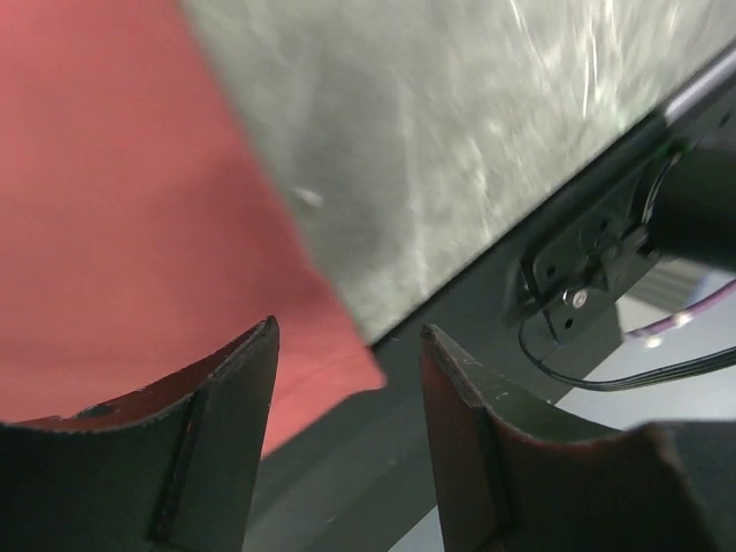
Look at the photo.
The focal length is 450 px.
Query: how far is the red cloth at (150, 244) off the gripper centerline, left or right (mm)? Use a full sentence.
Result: The side-to-side move that centers the gripper on the red cloth at (150, 244) is 68 mm to the left.
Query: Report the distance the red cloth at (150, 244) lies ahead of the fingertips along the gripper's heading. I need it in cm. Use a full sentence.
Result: The remaining forward travel before the fingers are even with the red cloth at (150, 244) is 2.4 cm.
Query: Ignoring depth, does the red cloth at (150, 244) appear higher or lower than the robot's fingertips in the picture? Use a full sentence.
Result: In the picture, the red cloth at (150, 244) appears higher than the robot's fingertips.
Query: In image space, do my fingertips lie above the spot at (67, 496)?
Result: Yes.
